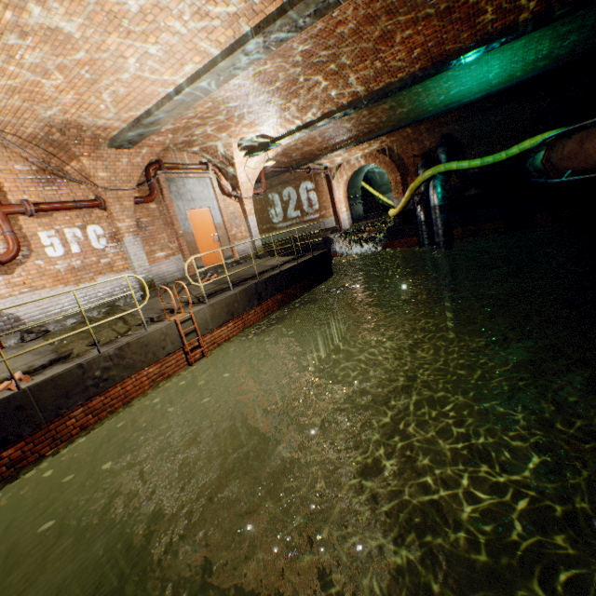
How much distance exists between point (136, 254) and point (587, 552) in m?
11.7

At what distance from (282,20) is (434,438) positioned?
1010cm

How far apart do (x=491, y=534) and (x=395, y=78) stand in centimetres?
1071

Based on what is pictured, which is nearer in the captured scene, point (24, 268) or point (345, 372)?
point (24, 268)

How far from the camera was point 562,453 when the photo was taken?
6945 millimetres

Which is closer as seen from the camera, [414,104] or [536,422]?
[536,422]

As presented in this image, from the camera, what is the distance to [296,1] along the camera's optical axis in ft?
13.5

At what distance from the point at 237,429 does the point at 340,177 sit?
1652 cm

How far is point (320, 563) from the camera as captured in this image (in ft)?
20.1

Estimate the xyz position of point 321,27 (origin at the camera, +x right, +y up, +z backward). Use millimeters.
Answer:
(419, 4770, -5254)

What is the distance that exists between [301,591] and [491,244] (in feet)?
50.3

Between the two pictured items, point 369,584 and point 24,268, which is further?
point 24,268

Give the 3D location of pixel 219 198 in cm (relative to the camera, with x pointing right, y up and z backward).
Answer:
(-300, 378, -1134)

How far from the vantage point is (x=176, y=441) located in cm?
695

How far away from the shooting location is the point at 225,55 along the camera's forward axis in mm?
4914

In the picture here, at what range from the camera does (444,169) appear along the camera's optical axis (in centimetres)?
1359

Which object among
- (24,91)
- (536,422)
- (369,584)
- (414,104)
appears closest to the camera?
(24,91)

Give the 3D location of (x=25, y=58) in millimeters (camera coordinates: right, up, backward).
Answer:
(-4085, 3596, -4469)

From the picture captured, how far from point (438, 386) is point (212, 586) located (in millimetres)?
8578

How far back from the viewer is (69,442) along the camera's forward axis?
5219 millimetres

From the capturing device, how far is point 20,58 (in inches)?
175

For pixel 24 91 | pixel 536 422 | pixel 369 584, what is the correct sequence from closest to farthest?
pixel 24 91 → pixel 369 584 → pixel 536 422

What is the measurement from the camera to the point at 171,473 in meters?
6.79
